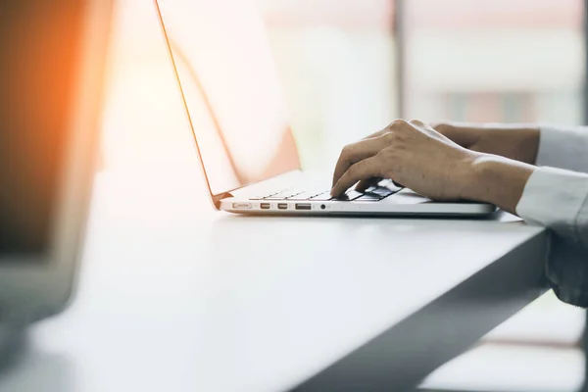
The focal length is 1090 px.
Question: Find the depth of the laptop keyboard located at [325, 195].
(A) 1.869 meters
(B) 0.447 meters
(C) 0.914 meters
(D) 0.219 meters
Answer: C

